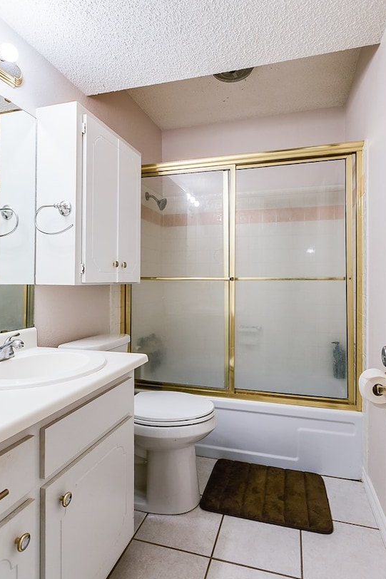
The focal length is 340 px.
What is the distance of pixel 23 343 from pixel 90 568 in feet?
2.83

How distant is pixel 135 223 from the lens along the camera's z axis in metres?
2.02

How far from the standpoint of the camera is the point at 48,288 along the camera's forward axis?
65.9 inches

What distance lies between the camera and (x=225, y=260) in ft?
7.38

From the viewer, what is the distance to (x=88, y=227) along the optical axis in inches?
62.0

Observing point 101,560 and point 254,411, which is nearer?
point 101,560

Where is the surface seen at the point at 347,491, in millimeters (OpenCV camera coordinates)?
(822, 1068, 1823)

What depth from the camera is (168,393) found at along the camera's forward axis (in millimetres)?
2002

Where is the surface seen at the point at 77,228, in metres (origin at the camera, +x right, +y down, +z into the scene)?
(-0.52, -0.28, 1.52)

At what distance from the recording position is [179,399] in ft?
6.24

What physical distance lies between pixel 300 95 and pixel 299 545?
104 inches

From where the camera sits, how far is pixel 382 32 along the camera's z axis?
1.42m

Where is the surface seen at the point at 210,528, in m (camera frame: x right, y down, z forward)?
(0.08, 1.08, 1.58)

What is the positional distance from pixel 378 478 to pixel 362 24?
2.04m

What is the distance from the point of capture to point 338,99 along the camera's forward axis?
7.81 feet

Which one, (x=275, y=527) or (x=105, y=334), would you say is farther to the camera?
(x=105, y=334)

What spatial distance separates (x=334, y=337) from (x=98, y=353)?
1.41 meters

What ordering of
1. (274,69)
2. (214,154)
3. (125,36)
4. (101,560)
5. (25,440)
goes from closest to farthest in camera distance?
(25,440)
(101,560)
(125,36)
(274,69)
(214,154)

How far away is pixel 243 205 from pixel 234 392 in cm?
123

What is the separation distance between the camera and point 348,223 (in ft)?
6.52

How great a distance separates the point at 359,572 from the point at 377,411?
0.64m

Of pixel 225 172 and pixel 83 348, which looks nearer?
pixel 83 348

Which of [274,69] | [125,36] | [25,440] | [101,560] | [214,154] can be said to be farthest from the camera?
[214,154]
